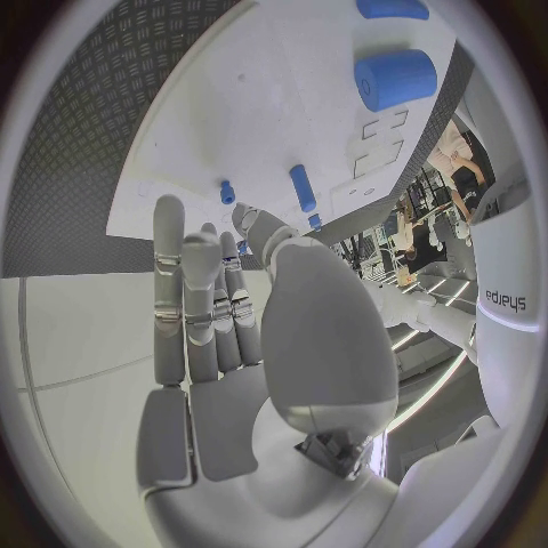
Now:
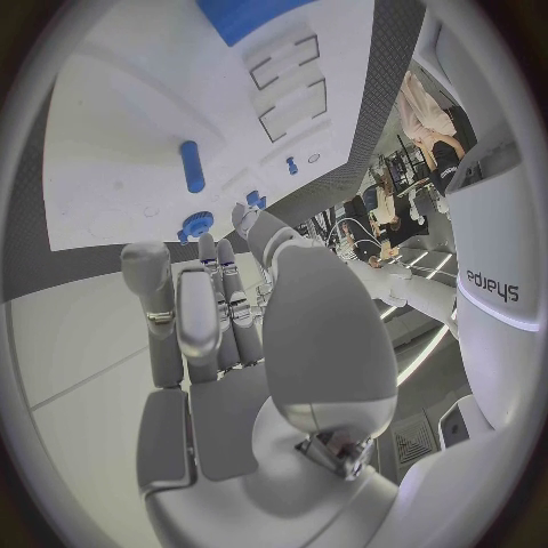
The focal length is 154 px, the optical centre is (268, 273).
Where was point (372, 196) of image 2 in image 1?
[393, 221]
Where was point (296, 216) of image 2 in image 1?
[334, 238]
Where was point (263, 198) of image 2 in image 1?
[321, 220]
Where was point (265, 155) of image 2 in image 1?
[336, 185]
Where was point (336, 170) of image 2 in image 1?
[378, 201]
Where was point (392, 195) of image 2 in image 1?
[411, 222]
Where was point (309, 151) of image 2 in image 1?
[368, 186]
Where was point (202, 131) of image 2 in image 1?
[310, 158]
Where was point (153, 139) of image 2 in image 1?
[274, 151]
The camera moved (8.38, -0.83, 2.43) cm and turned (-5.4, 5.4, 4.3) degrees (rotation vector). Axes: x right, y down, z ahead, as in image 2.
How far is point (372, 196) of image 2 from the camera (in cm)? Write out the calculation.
Same point in image 1: (393, 221)
Lens distortion: too large to triangulate
Depth ≈ 187.2 cm
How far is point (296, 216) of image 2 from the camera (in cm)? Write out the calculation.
Same point in image 1: (334, 238)
Lens distortion: too large to triangulate
Depth ≈ 53.8 cm
